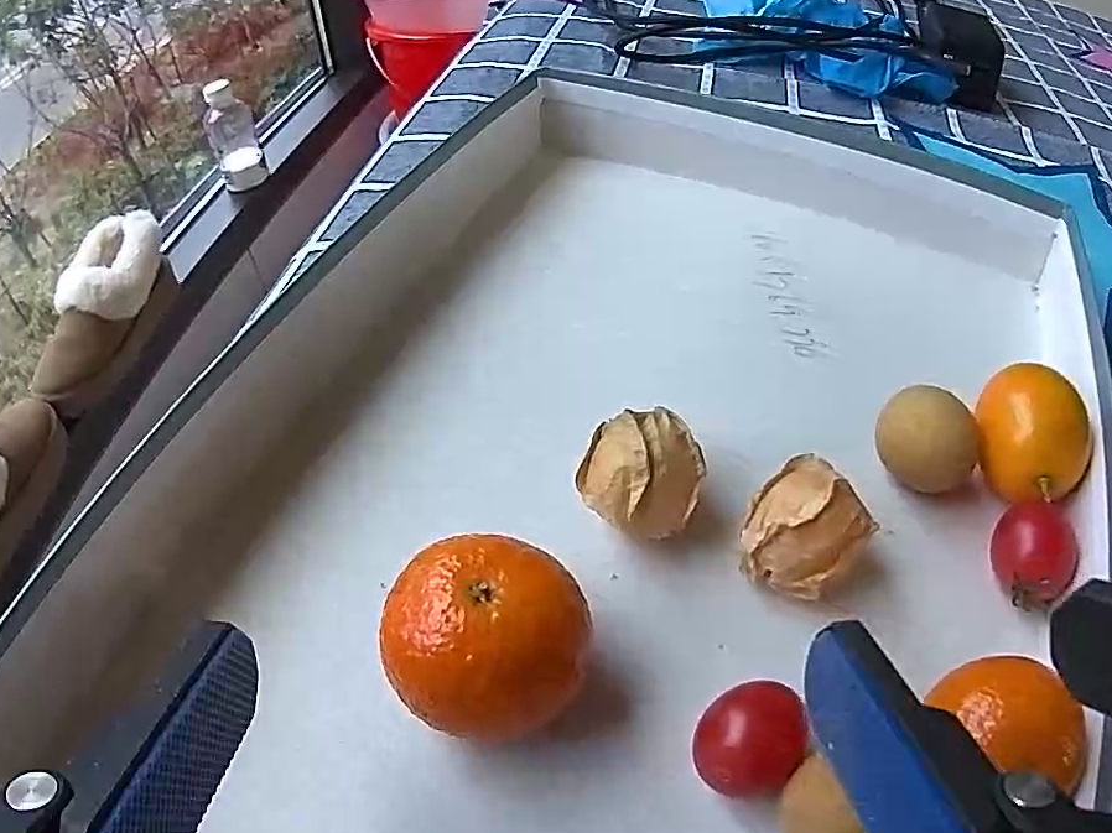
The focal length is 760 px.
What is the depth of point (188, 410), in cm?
16.2
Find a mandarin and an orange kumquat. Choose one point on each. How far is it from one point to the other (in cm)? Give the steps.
Mandarin: at (487, 638), depth ≈ 12.3 cm
Orange kumquat: at (1034, 431), depth ≈ 15.1 cm
Gap across the image ≈ 13.1 cm
Depth gap = 15.1 - 12.3 = 2.8 cm
Straight-line distance = √(gap across the image² + depth gap²) = √(13.1² + 2.8²) = 13.4 cm
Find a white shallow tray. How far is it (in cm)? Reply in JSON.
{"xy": [796, 128], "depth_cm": 24.3}
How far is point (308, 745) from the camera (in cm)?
14.3
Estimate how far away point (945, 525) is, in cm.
16.8
